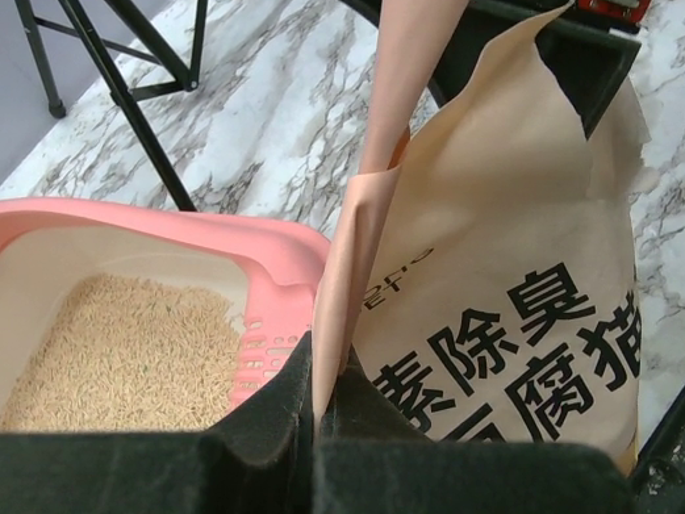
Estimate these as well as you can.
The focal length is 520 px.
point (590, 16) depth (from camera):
15cm
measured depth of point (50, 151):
64cm
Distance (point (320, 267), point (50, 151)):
50cm
